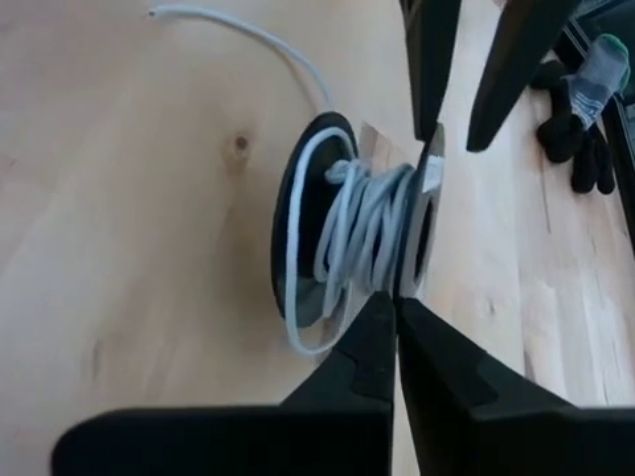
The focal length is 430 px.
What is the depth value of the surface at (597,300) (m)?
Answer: 0.309 meters.
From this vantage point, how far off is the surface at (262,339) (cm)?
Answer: 13.6 centimeters.
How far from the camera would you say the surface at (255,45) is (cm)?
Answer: 17.8 centimeters.
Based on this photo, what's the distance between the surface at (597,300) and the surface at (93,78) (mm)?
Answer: 345 millimeters.
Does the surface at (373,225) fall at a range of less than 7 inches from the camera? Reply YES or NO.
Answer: YES.
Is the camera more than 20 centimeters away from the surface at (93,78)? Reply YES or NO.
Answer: NO.
